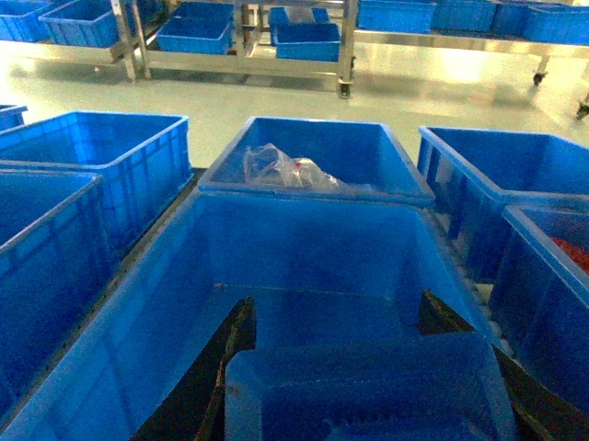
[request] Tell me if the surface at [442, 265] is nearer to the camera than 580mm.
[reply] Yes
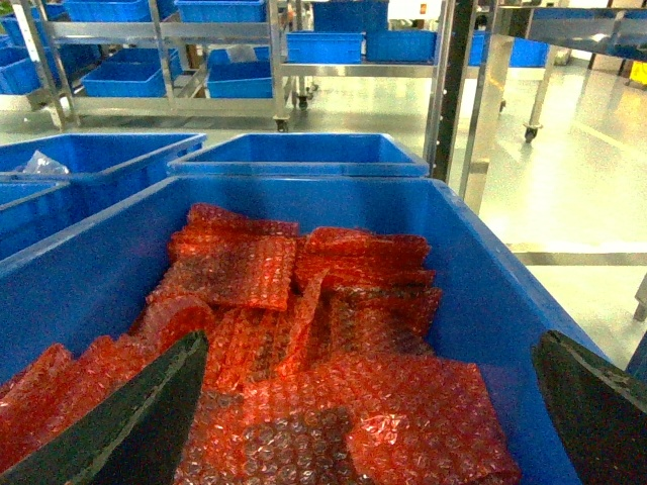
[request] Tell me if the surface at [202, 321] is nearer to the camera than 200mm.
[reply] No
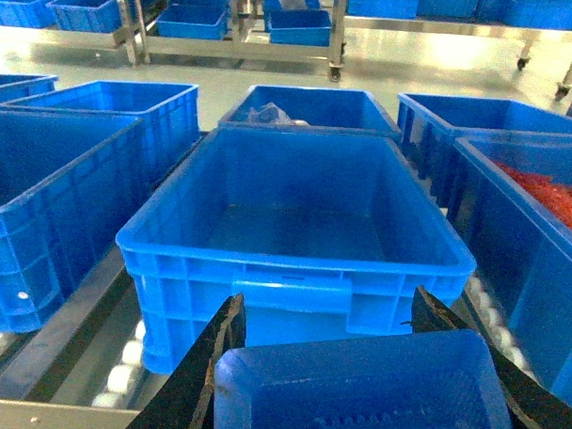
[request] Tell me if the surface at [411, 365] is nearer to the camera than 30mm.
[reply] No
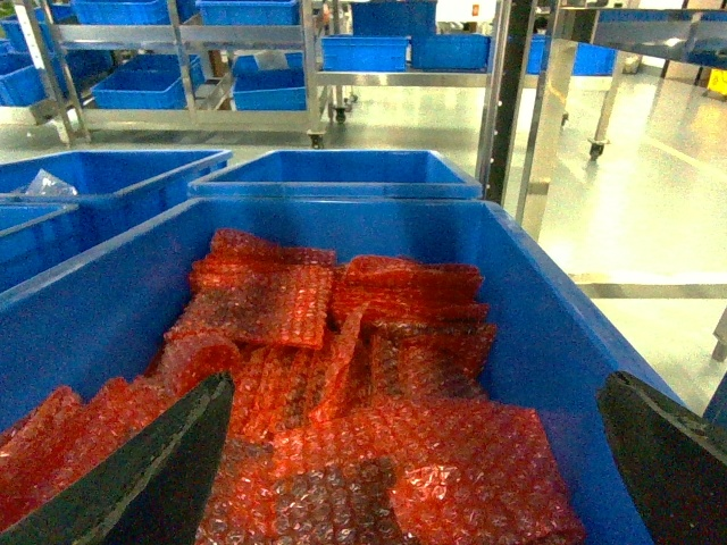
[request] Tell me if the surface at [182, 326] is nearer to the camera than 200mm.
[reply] No
